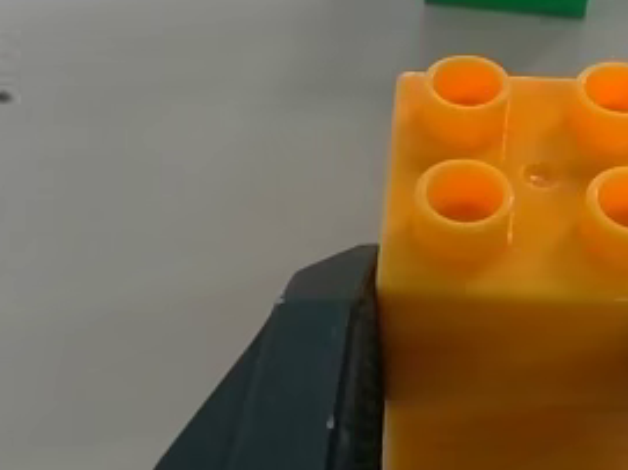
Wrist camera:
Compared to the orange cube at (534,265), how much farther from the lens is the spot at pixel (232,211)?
Roughly 5.2 cm farther from the camera.
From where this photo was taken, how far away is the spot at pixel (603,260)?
Looks like 8.2 cm.
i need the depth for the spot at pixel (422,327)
8.6 cm or so.
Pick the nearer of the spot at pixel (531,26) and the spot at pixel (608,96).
That's the spot at pixel (608,96).
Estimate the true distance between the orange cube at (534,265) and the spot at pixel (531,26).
About 9.6 cm, straight-line.
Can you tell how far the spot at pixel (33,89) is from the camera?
Around 16.3 cm.
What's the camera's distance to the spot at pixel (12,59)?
16.9 cm, roughly.
